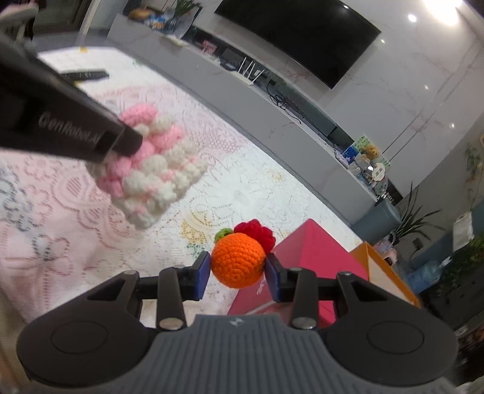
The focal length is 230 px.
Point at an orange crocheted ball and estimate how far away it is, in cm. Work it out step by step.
Location: (237, 256)
Opposite edges: (213, 248), (262, 273)
Span in the image = √((262 − 213)² + (273 − 248)²) = 55 px
Physical span ≈ 3.2 cm
Depth = focal length × physical span ÷ span in the image = 230 × 3.2 ÷ 55 = 13.4 cm
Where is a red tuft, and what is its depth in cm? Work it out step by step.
Location: (253, 229)
Opposite edges: (241, 223), (274, 245)
Span in the image = √((274 − 241)² + (245 − 223)²) = 40 px
Physical span ≈ 2.6 cm
Depth = focal length × physical span ÷ span in the image = 230 × 2.6 ÷ 40 = 14.9 cm
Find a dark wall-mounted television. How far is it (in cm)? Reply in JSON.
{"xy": [323, 35], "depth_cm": 124.9}
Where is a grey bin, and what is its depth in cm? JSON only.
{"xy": [382, 219], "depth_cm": 141.4}
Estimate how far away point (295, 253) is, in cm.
21.7
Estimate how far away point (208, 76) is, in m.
1.569
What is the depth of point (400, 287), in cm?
31.7
